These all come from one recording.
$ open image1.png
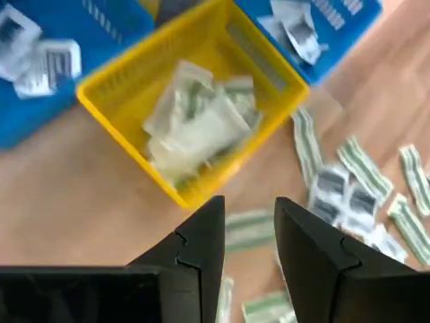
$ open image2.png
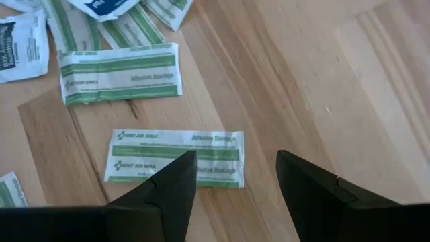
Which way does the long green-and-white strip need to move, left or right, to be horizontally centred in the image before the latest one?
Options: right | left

left

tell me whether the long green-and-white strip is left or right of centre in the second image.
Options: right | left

left

